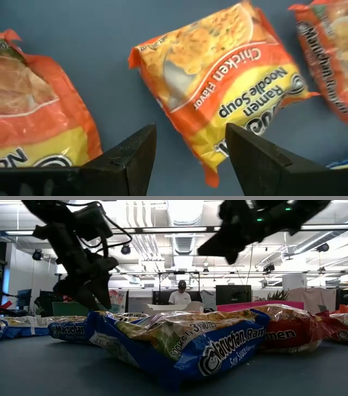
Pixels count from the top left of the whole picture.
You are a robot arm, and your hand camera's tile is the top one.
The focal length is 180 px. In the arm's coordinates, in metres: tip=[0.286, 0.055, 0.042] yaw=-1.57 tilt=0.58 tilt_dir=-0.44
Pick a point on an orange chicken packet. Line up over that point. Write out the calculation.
Orange chicken packet: pixel (228, 93)
Where the gripper would land: (184, 130)
Error right in the picture ~ 0.030 m
Error up in the picture ~ 0.026 m
Picture right, in the arm's axes = (cos(yaw), sin(yaw)) = (cos(-1.57), sin(-1.57)) = (0.001, -1.000)
Picture up, in the arm's axes = (-sin(yaw), cos(yaw)) = (1.000, 0.001)
Move = error right * picture right + error up * picture up = 0.030 * (0.001, -1.000) + 0.026 * (1.000, 0.001) = (0.026, -0.030) m
Target = tip + move = (0.286, 0.055) + (0.026, -0.030) = (0.312, 0.025) m
Distance to move = sqrt(0.026**2 + (-0.030)**2) = 0.040 m
Lined up before moving (within 0.02 m)? 0.040 >= 0.02, so no
